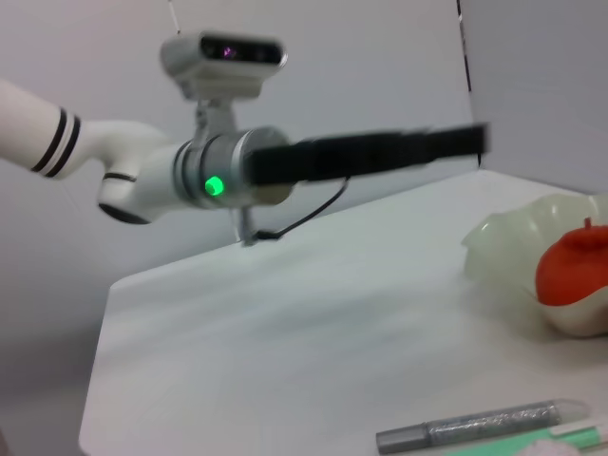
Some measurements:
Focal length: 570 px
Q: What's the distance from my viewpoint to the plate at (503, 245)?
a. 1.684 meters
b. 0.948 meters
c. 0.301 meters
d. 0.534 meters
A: d
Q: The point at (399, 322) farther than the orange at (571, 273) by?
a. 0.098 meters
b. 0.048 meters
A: a
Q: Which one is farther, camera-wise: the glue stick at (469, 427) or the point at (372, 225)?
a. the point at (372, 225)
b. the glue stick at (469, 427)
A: a
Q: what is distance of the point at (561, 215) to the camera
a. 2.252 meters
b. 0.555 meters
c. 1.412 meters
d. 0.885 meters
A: b
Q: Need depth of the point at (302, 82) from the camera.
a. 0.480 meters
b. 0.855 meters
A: b
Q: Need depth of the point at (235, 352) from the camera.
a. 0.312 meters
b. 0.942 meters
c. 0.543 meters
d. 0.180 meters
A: c
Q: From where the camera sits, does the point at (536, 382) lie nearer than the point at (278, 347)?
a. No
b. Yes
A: b
